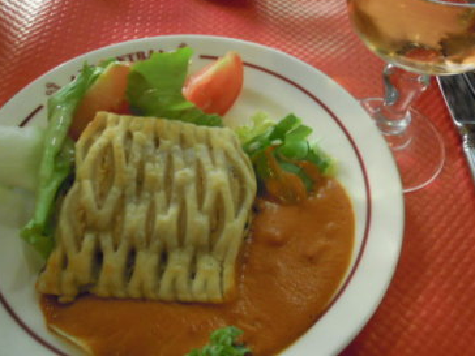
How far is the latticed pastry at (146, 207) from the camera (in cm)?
27.8
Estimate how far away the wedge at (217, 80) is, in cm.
33.1
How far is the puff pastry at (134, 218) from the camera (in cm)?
27.8
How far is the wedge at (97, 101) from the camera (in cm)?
32.0
